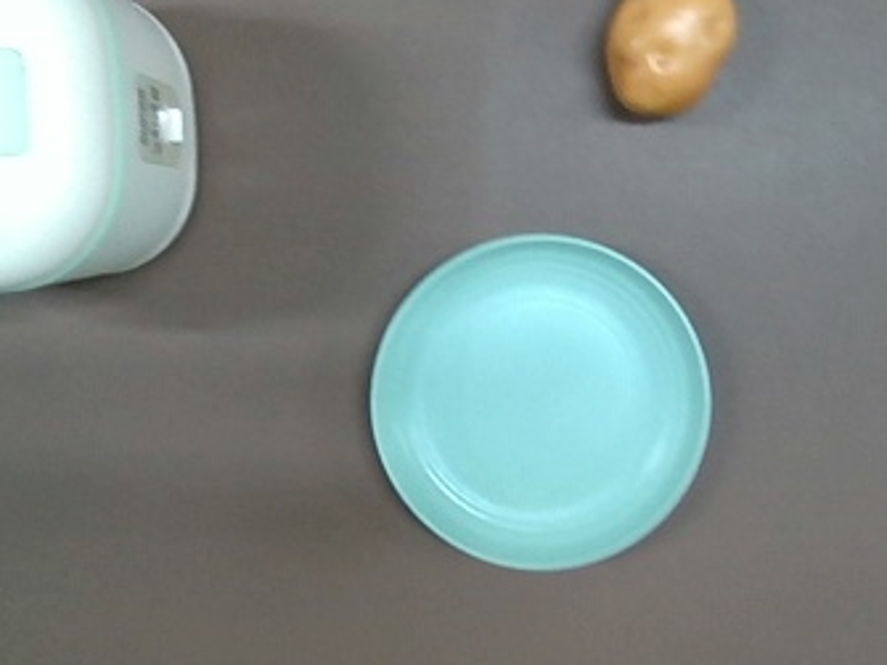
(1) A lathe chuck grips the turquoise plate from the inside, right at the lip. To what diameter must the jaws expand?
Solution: 0.183 m
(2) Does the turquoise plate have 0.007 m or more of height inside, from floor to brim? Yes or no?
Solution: yes
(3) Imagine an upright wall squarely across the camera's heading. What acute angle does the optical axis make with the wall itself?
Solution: 7 degrees
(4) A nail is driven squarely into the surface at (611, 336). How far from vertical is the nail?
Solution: 6 degrees
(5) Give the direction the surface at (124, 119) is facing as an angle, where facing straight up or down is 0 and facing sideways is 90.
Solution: 89 degrees
